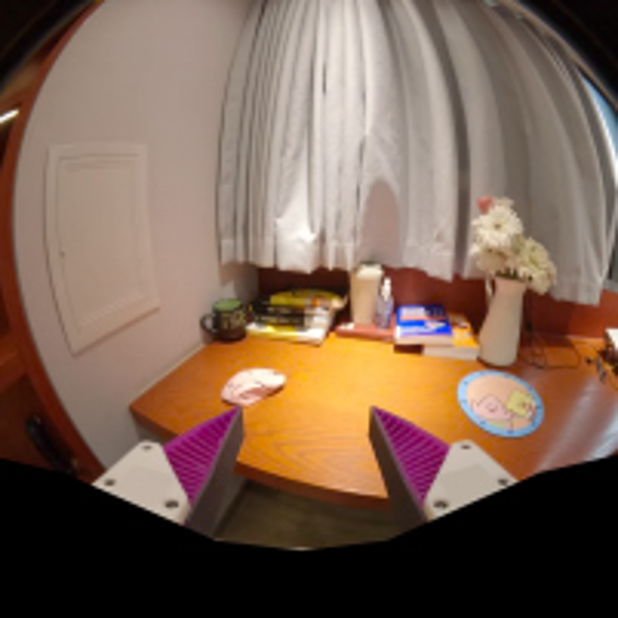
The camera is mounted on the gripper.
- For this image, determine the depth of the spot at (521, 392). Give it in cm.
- 42.1 centimeters or so.
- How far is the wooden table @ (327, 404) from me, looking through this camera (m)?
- I'd say 0.474 meters.
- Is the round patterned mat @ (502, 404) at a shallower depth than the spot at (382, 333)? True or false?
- True
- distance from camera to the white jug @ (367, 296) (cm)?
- It's 69.7 centimeters away.
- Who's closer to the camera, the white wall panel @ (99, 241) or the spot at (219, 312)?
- It looks like the white wall panel @ (99, 241) is nearer.
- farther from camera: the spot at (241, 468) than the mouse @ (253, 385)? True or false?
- False
